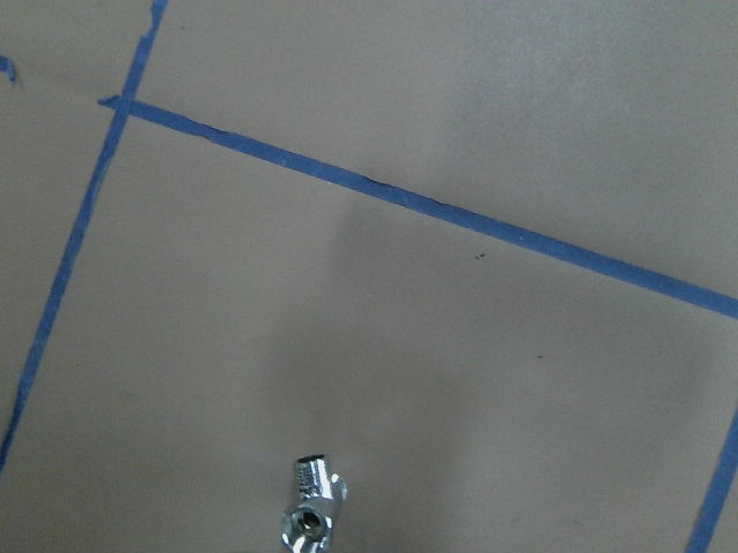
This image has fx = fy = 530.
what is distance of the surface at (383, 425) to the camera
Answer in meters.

0.309 metres.

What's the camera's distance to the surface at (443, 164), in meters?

0.311 metres.

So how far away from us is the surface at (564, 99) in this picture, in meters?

0.303 metres.

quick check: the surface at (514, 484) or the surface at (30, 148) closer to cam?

The surface at (514, 484).

